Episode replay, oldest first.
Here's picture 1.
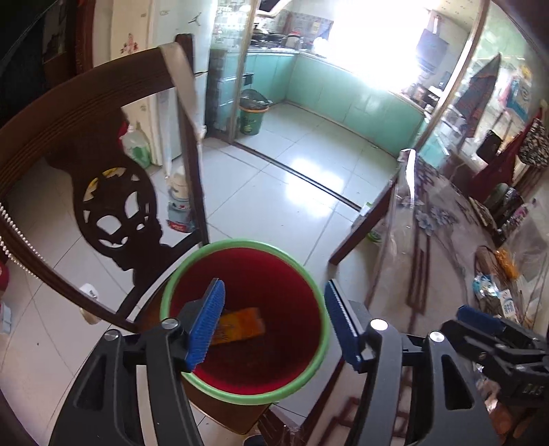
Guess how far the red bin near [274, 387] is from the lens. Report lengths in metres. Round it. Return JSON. {"result_m": 0.2}
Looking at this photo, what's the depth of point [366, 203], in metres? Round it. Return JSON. {"result_m": 1.4}
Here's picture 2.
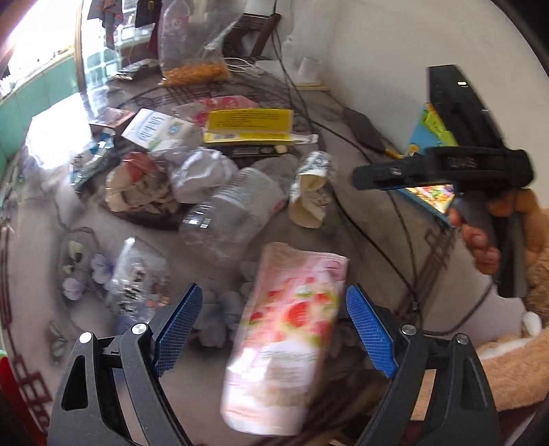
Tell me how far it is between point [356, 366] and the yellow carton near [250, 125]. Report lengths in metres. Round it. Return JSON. {"result_m": 0.3}
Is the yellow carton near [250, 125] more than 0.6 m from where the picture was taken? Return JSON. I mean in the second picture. {"result": false}
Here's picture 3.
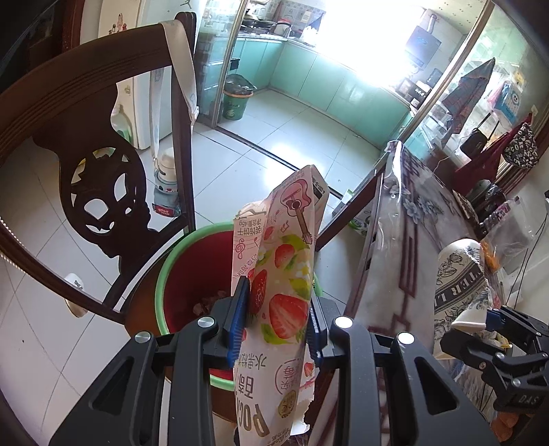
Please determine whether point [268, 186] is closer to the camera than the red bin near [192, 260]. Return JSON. {"result": false}
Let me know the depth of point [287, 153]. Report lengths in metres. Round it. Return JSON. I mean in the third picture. {"result_m": 1.6}
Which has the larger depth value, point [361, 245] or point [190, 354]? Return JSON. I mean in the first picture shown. {"result": "point [361, 245]"}
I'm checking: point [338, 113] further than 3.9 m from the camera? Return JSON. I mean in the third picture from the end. {"result": false}
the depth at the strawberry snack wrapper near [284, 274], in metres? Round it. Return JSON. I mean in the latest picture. {"result_m": 0.1}
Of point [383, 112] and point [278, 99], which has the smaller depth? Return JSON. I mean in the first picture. {"result": "point [383, 112]"}
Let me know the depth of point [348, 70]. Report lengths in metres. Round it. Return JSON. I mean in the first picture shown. {"result_m": 1.8}
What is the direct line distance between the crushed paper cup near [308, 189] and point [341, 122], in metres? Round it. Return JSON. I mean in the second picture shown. {"result_m": 0.3}
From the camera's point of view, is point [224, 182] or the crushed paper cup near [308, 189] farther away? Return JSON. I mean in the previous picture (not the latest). {"result": "crushed paper cup near [308, 189]"}
